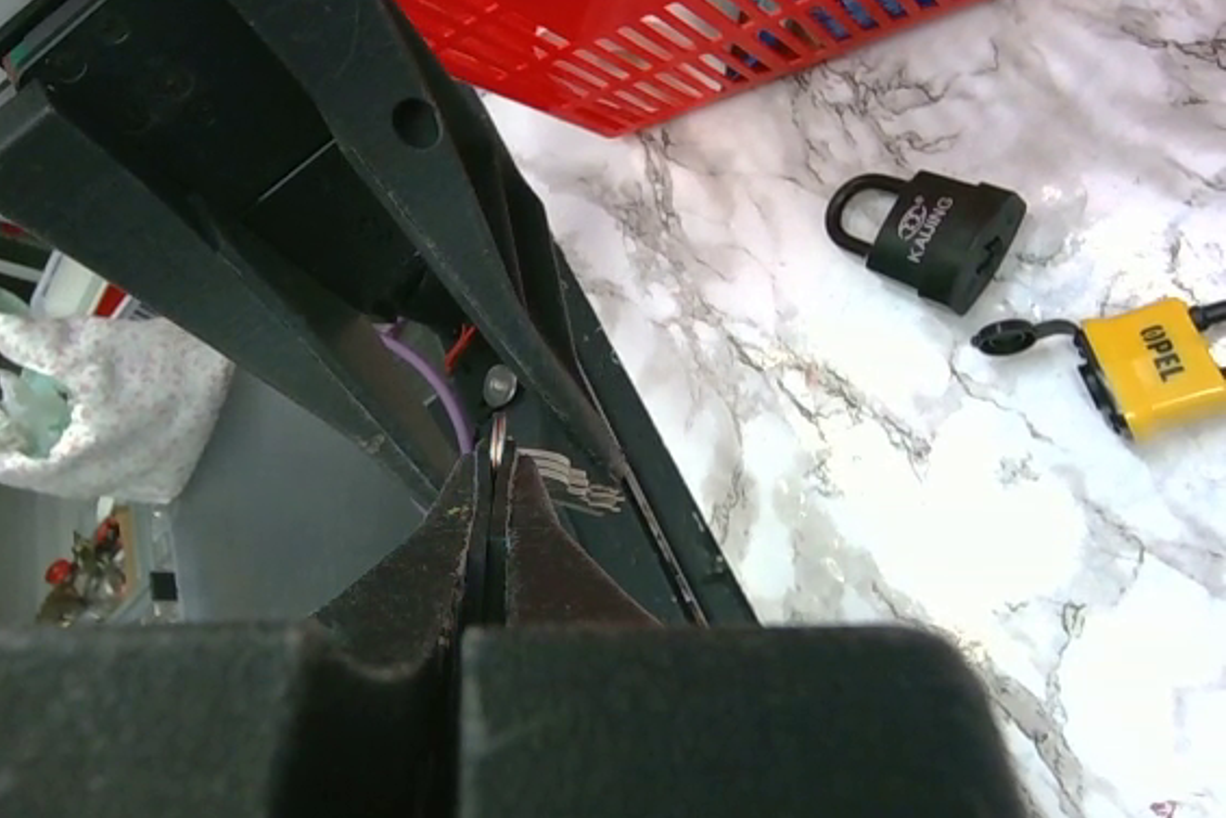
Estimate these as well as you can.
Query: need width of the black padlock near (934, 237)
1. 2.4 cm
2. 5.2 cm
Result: 2.
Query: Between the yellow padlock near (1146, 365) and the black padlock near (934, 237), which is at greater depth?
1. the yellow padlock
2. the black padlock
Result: 2.
